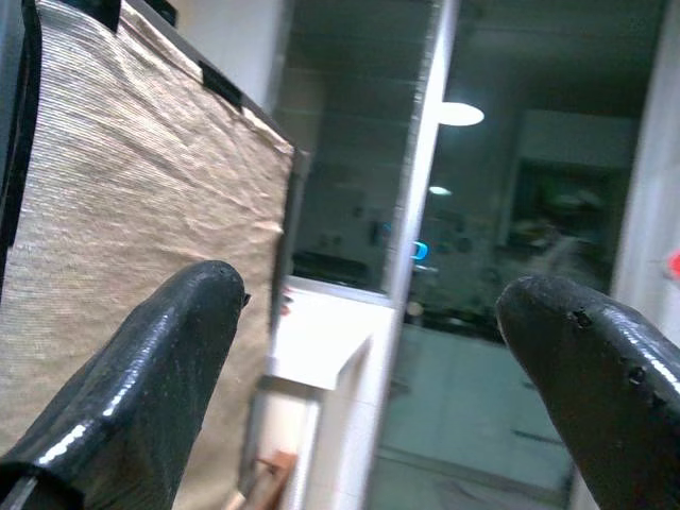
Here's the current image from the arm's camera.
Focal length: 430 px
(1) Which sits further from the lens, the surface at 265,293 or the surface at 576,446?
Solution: Of the surface at 576,446 and the surface at 265,293, the one sitting further away is the surface at 265,293.
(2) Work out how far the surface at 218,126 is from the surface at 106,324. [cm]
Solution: Between the surface at 218,126 and the surface at 106,324, the distance is 18.0 centimetres.
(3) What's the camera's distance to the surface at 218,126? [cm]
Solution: The distance between the lens and the surface at 218,126 is 35.9 centimetres.
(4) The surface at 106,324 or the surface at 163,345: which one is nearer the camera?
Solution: In the depth comparison of the surface at 106,324 and the surface at 163,345, the closer one is the surface at 163,345.
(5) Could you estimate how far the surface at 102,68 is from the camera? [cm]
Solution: From the lens, the surface at 102,68 is about 24.2 centimetres away.
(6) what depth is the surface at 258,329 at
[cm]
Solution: The distance from the camera to the surface at 258,329 is 52.9 centimetres.
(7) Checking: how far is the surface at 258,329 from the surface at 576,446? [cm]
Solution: The real-world distance between the surface at 258,329 and the surface at 576,446 is approximately 47.8 centimetres.
